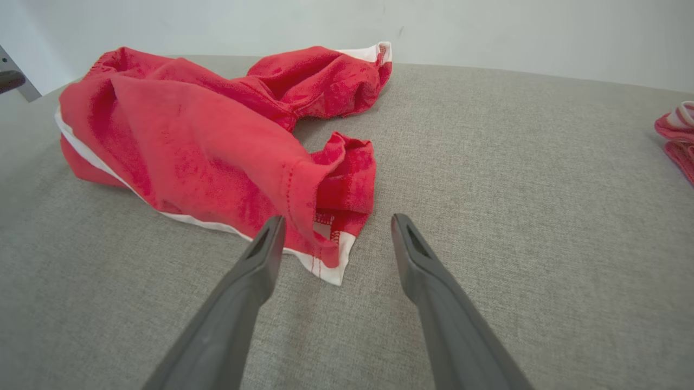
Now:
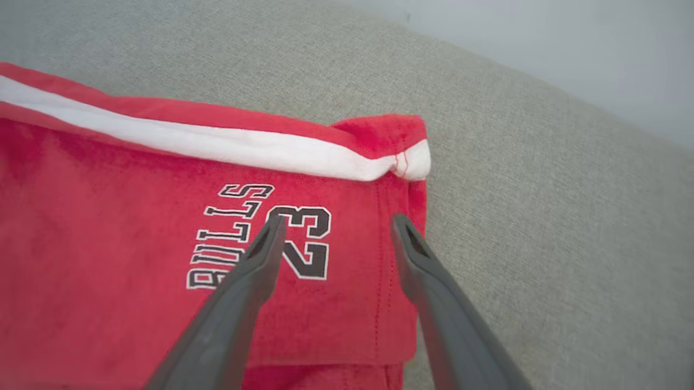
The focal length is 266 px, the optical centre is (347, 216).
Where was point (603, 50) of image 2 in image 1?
[511, 62]
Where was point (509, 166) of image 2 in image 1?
[481, 82]
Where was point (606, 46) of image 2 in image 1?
[512, 59]
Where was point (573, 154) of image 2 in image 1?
[515, 76]
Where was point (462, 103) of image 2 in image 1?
[441, 69]
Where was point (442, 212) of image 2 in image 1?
[455, 98]
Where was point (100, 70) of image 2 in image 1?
hidden
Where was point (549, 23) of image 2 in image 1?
[472, 56]
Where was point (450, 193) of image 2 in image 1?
[455, 92]
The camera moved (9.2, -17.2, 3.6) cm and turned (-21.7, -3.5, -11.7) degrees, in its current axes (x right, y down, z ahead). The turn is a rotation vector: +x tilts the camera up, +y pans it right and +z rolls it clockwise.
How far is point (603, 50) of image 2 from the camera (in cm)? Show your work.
In image 1: (511, 62)
Lens distortion: too large to triangulate
Depth by eye: about 29.5 cm
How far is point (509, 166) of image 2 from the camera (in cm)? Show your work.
In image 1: (481, 82)
Lens distortion: small
Corrected for the turn = (481, 82) rotated by (21.7, 3.5, 11.7) degrees = (596, -44)
Disparity in y = -44 - 166 = -210 px
Pixels from centre = -44 - 216 = -260 px
Depth = (focal length * move down - pixels from centre * move ahead) / disparity = (266 * (-17.2) - (-260) * 3.6) / (-210) = (-4575.2 - (-936)) / (-210) = -3639.2 / (-210) = 17.3 cm
